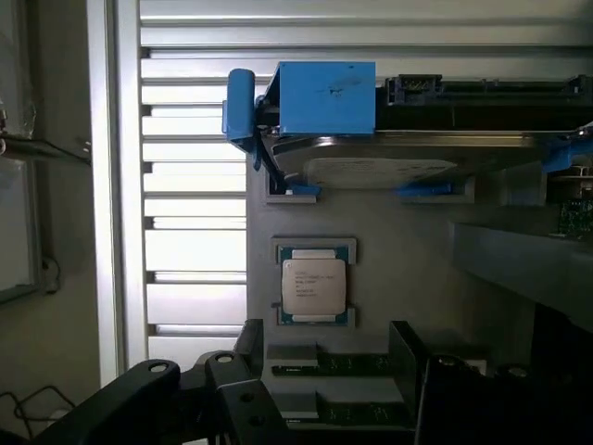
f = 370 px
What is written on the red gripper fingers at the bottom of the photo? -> The gripper fingers are black, not red, and no writing shows on them.
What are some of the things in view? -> A CPU, grey holders, blue plastic parts, green circuit boards and black gripper fingers
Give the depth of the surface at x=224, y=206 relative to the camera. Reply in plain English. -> Depth: 26.1 cm.
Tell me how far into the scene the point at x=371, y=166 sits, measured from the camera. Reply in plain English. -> Maybe 14.7 cm.
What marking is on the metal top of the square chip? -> Several lines of small printed text
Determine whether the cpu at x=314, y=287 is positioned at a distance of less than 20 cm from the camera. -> No.
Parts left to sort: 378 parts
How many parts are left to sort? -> There are 378 parts left to sort.
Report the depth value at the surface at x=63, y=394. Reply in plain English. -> The depth is 114.3 cm.
